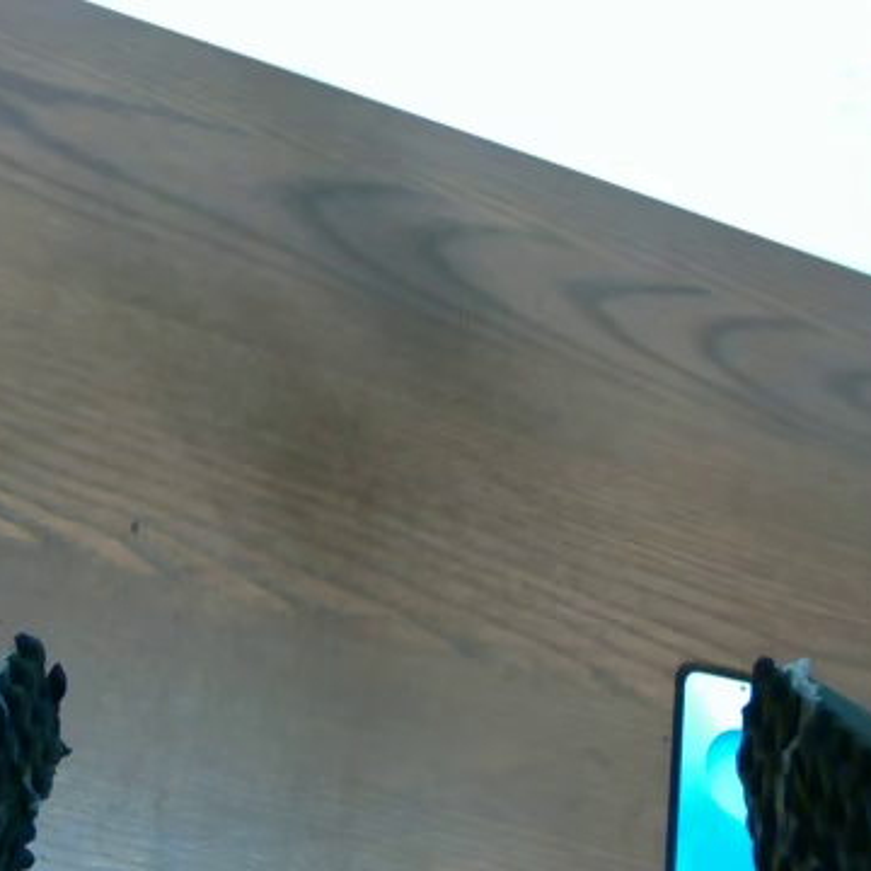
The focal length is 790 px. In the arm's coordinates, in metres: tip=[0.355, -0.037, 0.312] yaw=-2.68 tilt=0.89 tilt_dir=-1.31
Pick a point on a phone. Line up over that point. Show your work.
Phone: pixel (710, 838)
Where the gripper would land: (247, 756)
Error right in the image ~ 0.243 m
Error up in the image ~ -0.037 m
Image right, in the arm's axes = (cos(yaw), sin(yaw)) = (cos(-2.68), sin(-2.68)) = (-0.895, -0.445)
Image up, in the arm's axes = (-sin(yaw), cos(yaw)) = (0.445, -0.895)
Move = error right * image right + error up * image up = 0.243 * (-0.895, -0.445) + (-0.037) * (0.445, -0.895) = (-0.234, -0.075) m
Target = tip + move = (0.355, -0.037) + (-0.234, -0.075) = (0.121, -0.112) m
Length of the move = sqrt((-0.234)**2 + (-0.075)**2) = 0.246 m
Already lined up (within 0.02 m)? 0.246 >= 0.02, so no
